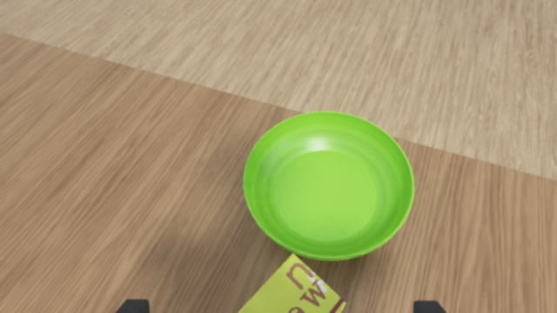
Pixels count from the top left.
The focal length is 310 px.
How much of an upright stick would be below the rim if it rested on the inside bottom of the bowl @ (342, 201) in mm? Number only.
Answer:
26
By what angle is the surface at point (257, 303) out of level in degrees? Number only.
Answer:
0
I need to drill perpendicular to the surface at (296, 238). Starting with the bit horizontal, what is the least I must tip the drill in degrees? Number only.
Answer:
55
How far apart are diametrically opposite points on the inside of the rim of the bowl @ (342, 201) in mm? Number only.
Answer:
109
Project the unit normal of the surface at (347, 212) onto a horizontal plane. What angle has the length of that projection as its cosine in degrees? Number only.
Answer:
90
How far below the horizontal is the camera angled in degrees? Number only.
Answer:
56
